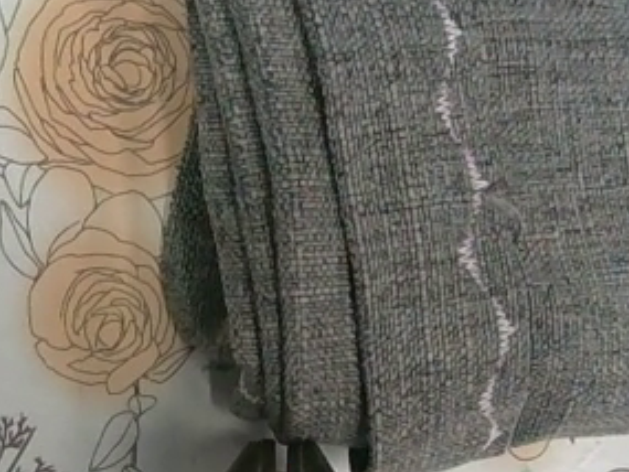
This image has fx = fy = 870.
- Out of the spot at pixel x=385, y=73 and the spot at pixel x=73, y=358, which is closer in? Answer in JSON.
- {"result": "spot at pixel x=385, y=73"}
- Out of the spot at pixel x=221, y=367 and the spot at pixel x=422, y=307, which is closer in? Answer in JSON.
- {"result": "spot at pixel x=422, y=307"}
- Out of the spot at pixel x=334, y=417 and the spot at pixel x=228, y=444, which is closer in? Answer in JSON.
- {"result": "spot at pixel x=334, y=417"}
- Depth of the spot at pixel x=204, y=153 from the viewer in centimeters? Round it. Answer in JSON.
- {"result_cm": 13}
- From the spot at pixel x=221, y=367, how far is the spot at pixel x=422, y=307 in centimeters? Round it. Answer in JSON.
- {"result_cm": 4}
